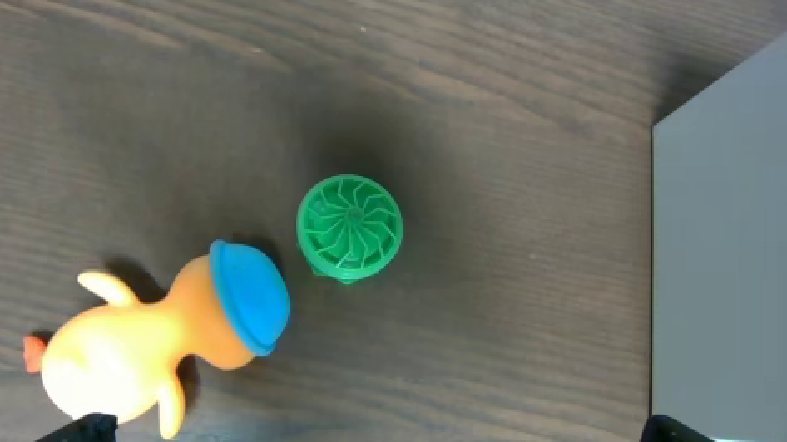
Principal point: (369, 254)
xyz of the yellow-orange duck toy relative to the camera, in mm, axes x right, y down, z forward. (-87, 41, 222)
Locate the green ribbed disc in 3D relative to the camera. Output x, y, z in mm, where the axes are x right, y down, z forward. (-8, -12, 259)
